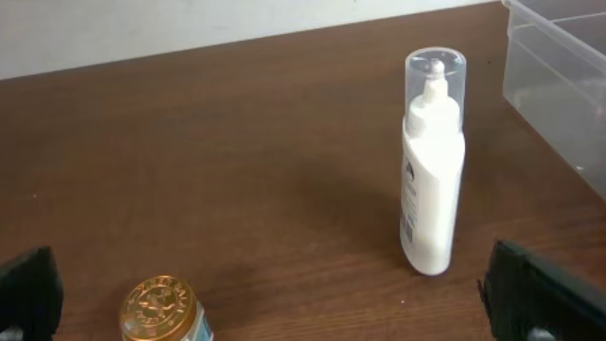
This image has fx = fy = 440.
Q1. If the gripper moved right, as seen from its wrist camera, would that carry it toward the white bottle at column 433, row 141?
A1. Yes

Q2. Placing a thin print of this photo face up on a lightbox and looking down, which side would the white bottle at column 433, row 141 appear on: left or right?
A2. Right

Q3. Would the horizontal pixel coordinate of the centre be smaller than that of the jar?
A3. No

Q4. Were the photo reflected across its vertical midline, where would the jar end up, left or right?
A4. Right

